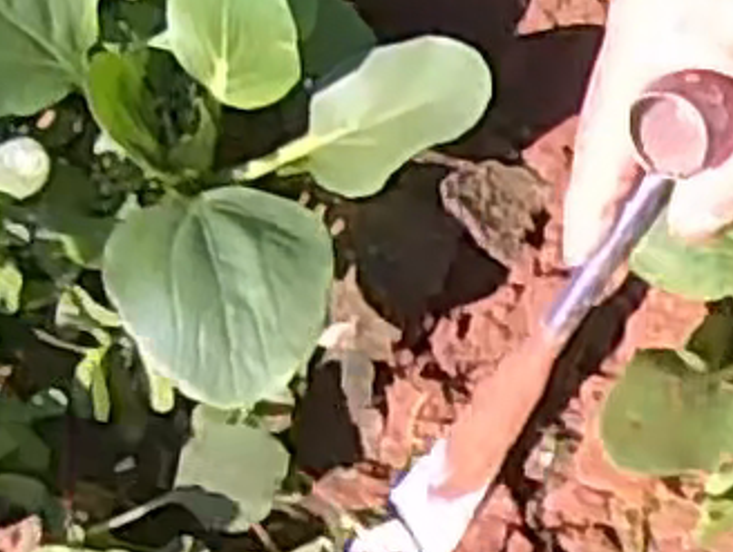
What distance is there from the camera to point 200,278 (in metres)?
0.396

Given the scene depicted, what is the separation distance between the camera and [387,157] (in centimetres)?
42.2

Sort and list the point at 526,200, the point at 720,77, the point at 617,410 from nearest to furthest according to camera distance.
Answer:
the point at 720,77
the point at 617,410
the point at 526,200

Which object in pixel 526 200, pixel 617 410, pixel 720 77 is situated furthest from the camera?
pixel 526 200

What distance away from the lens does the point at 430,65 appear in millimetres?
430

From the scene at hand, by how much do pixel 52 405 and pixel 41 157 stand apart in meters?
0.068

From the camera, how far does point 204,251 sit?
402 millimetres

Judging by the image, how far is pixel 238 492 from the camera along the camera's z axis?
0.421 meters

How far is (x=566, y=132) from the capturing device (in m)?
0.504

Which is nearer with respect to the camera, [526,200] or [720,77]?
[720,77]

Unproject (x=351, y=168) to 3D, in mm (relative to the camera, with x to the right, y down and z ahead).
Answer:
(-4, -32, 430)

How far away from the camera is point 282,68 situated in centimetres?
41.8

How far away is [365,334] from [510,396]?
60 mm

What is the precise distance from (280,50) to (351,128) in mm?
45

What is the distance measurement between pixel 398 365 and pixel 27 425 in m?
0.124

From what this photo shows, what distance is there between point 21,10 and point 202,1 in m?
0.053

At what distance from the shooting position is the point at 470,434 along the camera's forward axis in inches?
17.15

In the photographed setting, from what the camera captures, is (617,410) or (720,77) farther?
(617,410)

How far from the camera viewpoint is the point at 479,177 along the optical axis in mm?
487

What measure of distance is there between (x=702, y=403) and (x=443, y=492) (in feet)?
0.269

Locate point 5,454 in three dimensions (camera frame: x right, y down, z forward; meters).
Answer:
(-0.098, 0.049, 0.397)

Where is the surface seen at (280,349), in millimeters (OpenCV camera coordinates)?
(-23, 20, 391)
